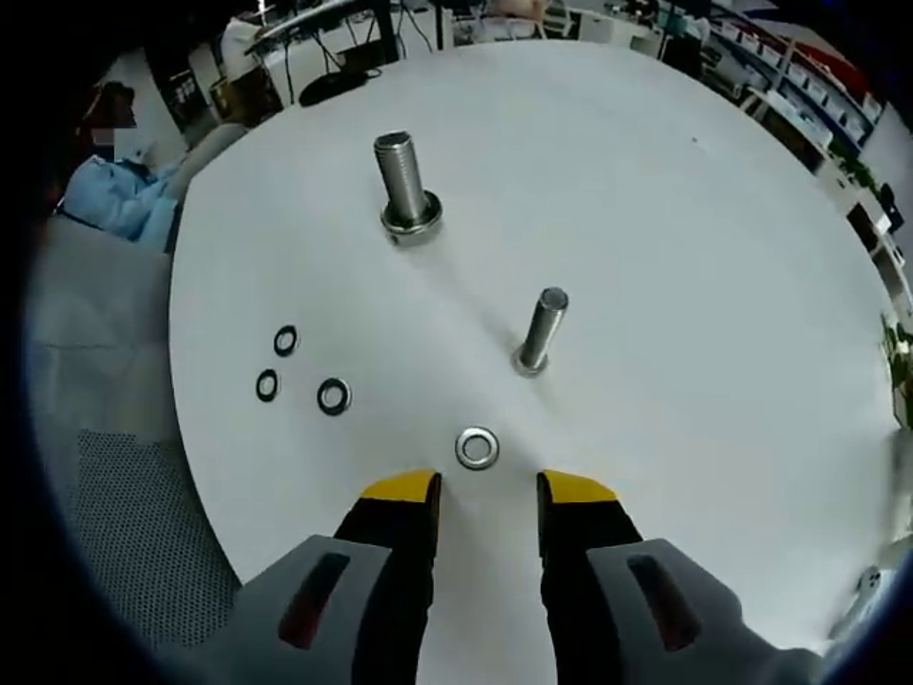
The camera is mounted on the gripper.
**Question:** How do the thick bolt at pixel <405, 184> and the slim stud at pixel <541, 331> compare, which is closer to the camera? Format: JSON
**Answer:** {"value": "slim stud"}

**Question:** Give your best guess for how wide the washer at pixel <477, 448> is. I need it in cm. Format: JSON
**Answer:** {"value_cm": 1.9}

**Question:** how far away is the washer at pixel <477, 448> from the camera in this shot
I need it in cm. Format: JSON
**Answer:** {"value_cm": 12.7}

